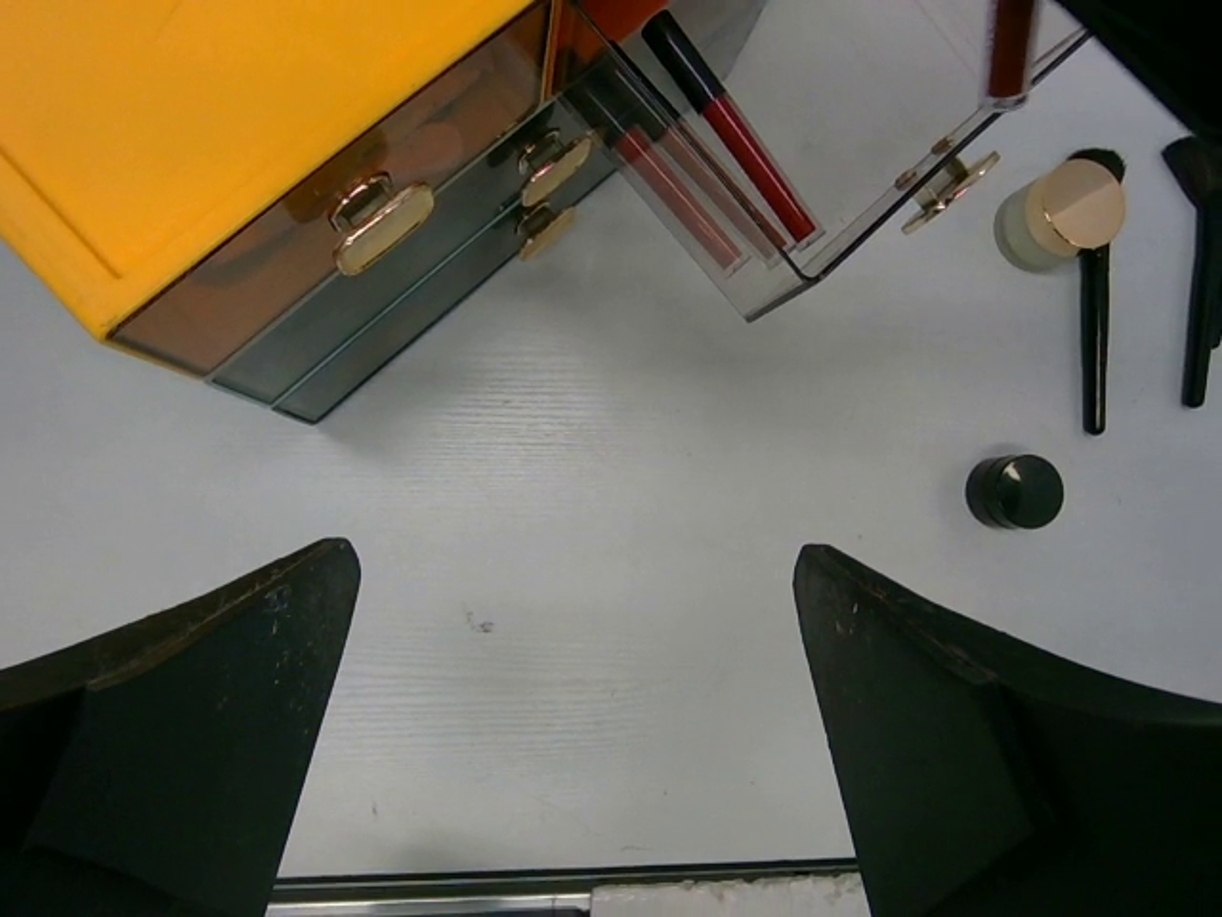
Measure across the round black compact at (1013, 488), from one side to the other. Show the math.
Real size ≈ 4.3 cm
Opposite edges: (1013, 455), (1013, 528)
Size in the image = 528 - 455 = 73 px
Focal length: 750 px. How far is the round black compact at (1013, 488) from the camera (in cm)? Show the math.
Distance from the camera = focal length · real size / size in the image = 750 · 4.3 / 73 = 44.2 cm
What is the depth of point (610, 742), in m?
0.433
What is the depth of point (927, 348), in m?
0.473
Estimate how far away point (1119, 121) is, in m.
0.500
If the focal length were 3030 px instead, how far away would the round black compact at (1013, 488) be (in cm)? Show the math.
Distance from the camera = focal length · real size / size in the image = 3030 · 4.3 / 73 = 178.5 cm
